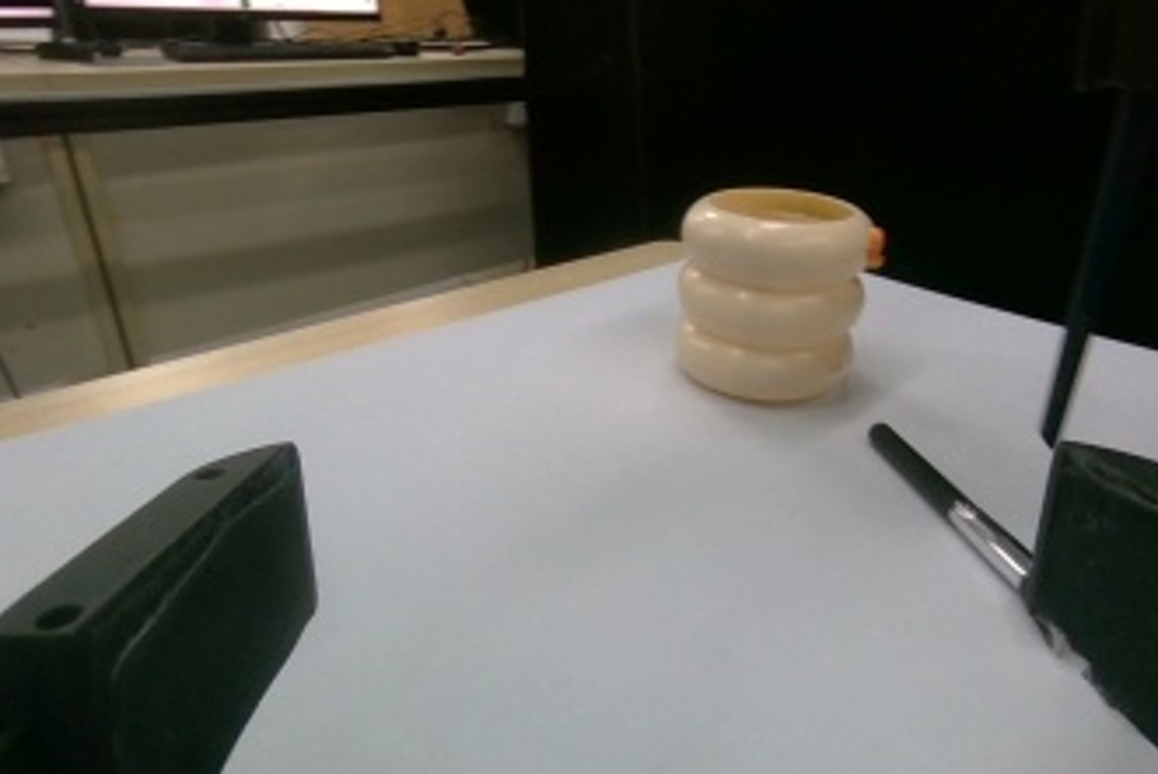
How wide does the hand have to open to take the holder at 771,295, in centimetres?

9.5 centimetres

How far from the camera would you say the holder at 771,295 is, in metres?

0.385 metres

